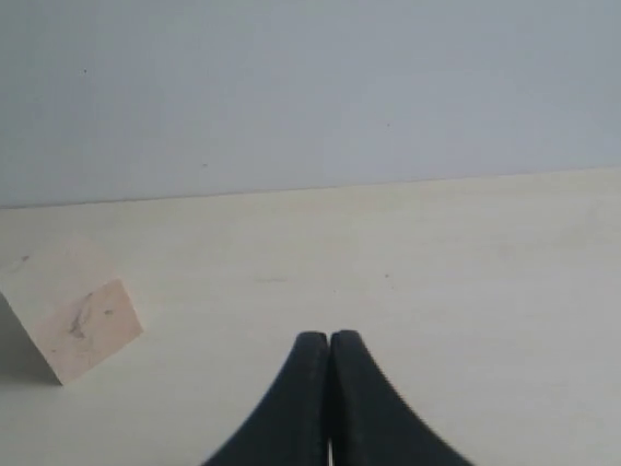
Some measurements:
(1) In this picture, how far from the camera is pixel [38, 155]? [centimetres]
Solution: 60.1
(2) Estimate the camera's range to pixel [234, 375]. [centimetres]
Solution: 47.5
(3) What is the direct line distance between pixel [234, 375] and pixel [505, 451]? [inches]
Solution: 8.9
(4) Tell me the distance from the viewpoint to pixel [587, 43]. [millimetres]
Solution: 527
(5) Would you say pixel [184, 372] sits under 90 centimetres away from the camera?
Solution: Yes
